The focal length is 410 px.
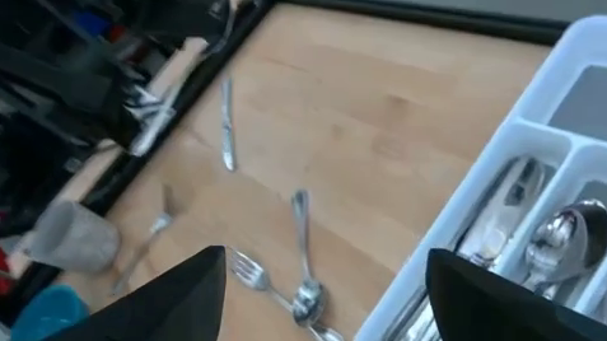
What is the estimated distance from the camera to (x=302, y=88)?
24.69 inches

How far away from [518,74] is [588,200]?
0.592 feet

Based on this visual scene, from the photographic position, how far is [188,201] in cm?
62.1

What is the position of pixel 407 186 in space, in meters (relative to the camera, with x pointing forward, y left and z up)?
(0.455, -0.114, -0.018)

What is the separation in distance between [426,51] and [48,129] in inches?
108.52

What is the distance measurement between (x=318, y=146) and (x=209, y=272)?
0.470 meters

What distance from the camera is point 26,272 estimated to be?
70.2 cm

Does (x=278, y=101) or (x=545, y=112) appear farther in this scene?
(x=278, y=101)

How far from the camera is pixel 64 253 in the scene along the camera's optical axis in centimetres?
57.1

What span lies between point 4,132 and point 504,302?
3.023 m

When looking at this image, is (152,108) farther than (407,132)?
Yes

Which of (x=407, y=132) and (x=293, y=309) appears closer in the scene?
(x=293, y=309)

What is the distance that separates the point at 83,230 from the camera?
586 millimetres

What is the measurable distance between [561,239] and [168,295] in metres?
0.333

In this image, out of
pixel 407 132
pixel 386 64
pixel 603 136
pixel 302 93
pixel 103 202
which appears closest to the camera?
pixel 603 136

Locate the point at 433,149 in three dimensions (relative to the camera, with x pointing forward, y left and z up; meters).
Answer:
(0.463, -0.143, 0.023)

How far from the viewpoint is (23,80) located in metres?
0.578

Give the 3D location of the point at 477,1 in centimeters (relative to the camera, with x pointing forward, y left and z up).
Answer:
(173.9, -71.4, 69.1)

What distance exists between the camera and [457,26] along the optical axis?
0.531 m

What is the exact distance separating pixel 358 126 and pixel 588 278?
0.300 meters

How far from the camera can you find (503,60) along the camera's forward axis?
0.479 m

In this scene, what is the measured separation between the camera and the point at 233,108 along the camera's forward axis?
2.254 ft

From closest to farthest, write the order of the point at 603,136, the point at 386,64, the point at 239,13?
the point at 603,136
the point at 386,64
the point at 239,13
